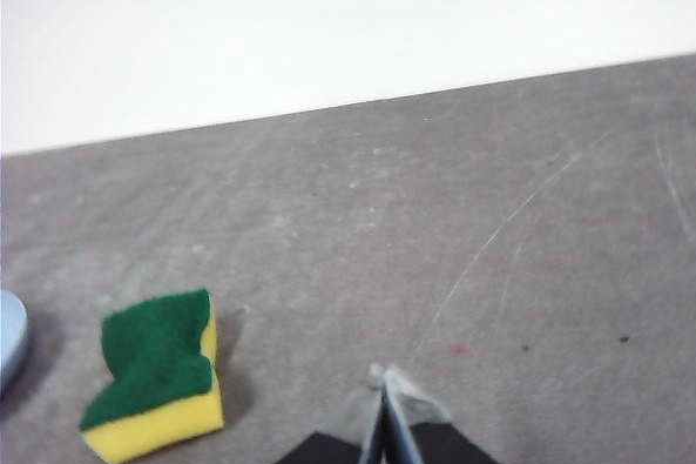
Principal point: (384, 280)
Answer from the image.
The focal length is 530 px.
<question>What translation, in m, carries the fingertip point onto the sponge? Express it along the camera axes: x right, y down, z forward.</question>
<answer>(-0.111, 0.034, 0.132)</answer>
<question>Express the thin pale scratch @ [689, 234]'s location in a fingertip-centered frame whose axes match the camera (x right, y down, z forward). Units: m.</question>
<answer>(0.206, -0.057, 0.226)</answer>
